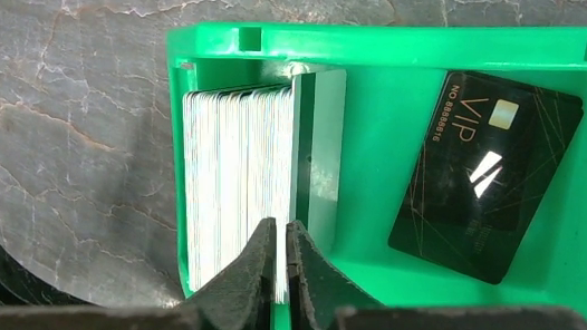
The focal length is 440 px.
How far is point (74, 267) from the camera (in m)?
0.280
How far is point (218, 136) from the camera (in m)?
0.163
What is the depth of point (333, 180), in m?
0.200
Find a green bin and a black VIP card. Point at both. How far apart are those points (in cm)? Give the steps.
Green bin: pixel (579, 260), depth ≈ 17.2 cm
Black VIP card: pixel (500, 134), depth ≈ 17.8 cm
Gap in the image plane ≈ 5.8 cm
Depth gap = 17.8 - 17.2 = 0.6 cm
Total distance = sqrt(gap in the image plane^2 + depth gap^2) = sqrt(5.8^2 + 0.6^2) = 5.8 cm
